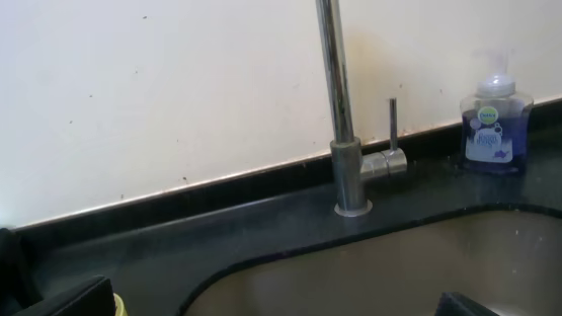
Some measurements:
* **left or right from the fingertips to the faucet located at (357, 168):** right
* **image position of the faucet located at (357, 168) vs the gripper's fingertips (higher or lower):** higher
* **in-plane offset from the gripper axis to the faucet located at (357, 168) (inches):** right: 4; down: 3
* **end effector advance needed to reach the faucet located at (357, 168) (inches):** 11
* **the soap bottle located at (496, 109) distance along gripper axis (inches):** 12
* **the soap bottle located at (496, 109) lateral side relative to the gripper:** right
